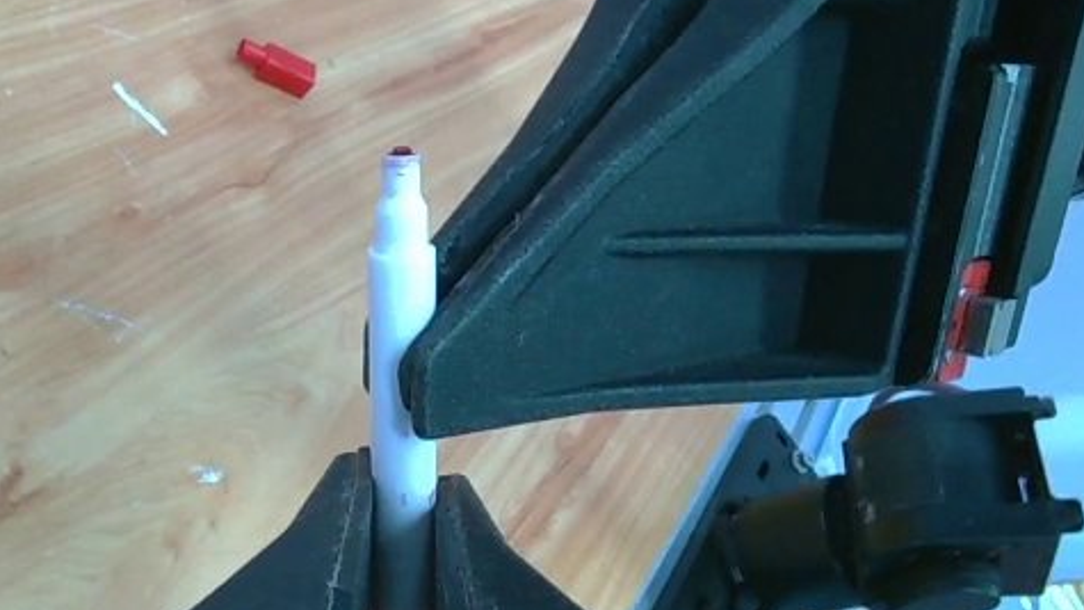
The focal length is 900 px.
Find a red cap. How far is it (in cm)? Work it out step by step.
Pixel: (277, 67)
Edge pixels: (238, 49), (315, 84)
Size in the image = √((315 − 238)² + (84 − 49)²) = 85 px
True size ≈ 3.5 cm
Depth = focal length × true size / size in the image = 900 × 3.5 / 85 = 37.1 cm
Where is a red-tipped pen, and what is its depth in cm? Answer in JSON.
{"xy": [398, 275], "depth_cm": 11.4}
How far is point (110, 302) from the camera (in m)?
0.304
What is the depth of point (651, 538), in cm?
43.1
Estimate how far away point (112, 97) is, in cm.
33.4
